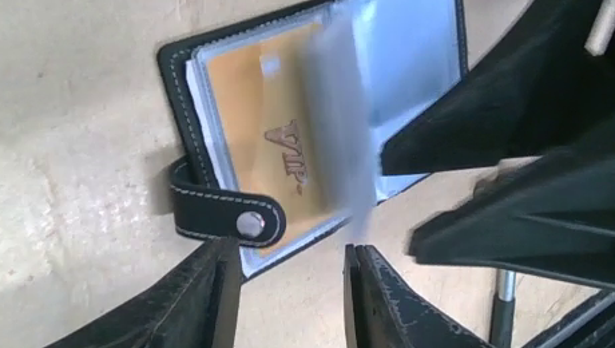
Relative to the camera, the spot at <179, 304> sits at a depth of 10 centimeters.
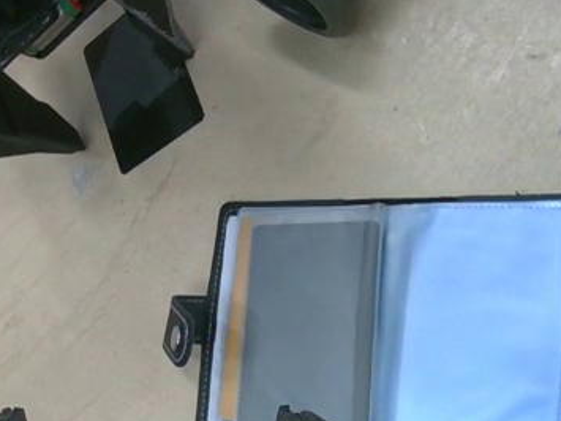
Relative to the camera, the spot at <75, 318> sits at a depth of 33 centimeters.
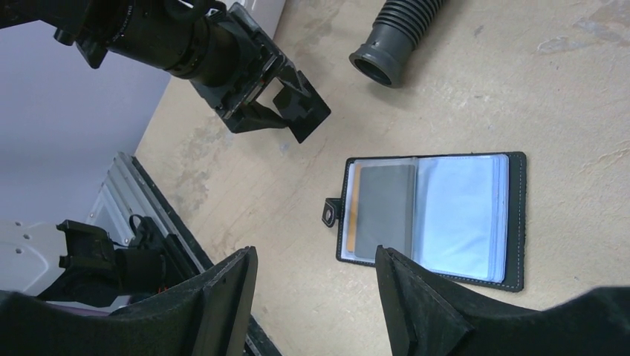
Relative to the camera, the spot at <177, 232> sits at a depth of 48 centimeters.
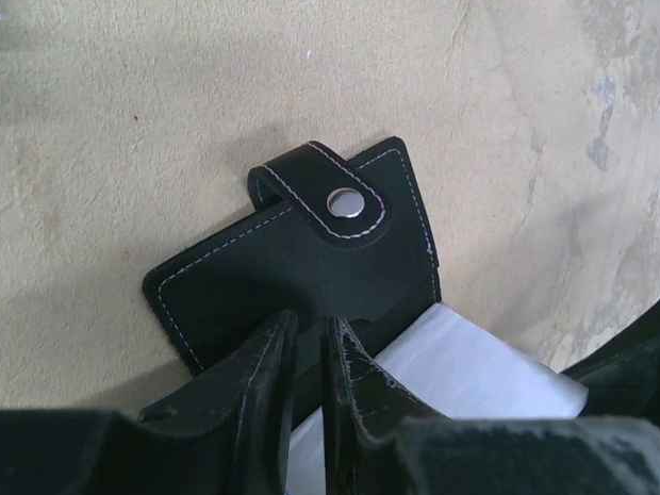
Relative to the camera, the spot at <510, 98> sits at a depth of 22 centimeters.
